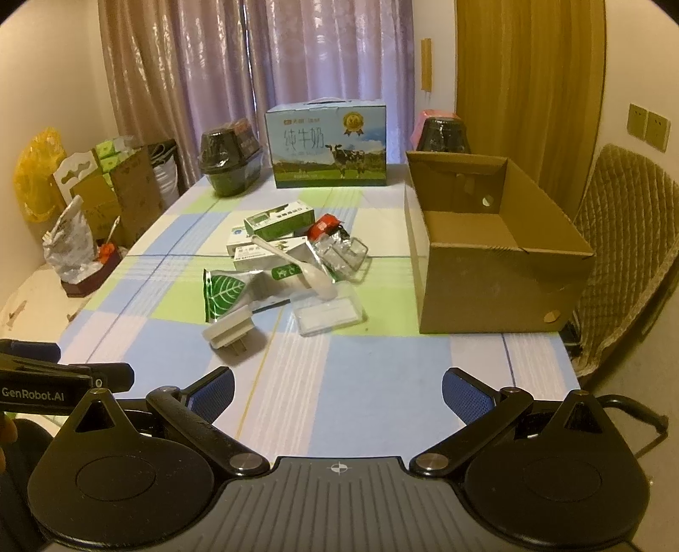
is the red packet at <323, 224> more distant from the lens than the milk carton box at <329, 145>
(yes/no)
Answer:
no
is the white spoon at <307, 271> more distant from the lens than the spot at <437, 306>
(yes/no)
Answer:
yes
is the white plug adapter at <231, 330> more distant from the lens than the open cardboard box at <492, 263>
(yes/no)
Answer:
yes
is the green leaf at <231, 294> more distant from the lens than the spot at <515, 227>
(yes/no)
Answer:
no
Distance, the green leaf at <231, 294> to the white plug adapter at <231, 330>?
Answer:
Measured point to point, the green leaf at <231, 294> and the white plug adapter at <231, 330> are 8.6 cm apart.
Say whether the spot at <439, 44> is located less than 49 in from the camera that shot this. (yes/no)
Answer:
yes
